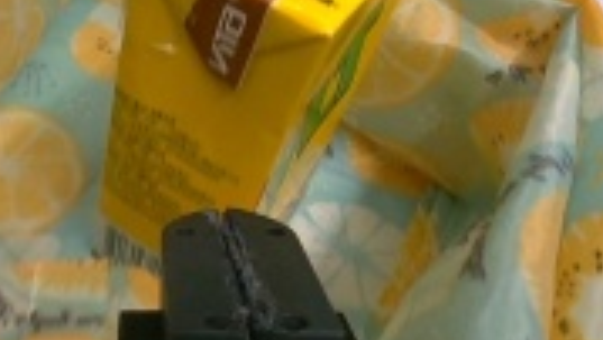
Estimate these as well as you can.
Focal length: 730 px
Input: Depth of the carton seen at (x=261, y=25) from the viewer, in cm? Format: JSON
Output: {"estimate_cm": 13.3}
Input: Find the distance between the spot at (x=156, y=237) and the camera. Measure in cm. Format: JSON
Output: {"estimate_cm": 18.4}
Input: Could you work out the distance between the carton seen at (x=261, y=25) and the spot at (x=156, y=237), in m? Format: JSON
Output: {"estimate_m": 0.073}
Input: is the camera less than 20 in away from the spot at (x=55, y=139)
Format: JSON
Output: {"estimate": true}
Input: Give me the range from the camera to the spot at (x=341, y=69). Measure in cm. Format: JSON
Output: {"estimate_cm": 16.3}
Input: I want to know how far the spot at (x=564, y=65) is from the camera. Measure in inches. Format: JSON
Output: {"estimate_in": 7.8}
